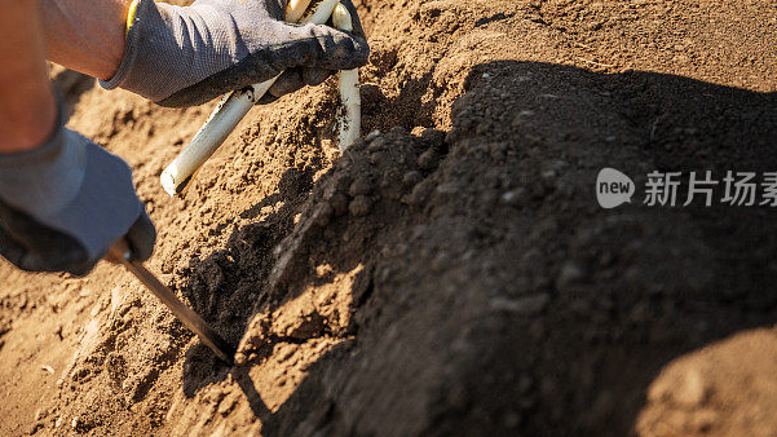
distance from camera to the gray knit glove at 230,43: 0.58m
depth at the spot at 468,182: 0.51m
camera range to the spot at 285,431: 0.49m
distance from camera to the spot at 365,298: 0.51m
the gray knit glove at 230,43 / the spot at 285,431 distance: 0.26m
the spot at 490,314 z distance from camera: 0.44m
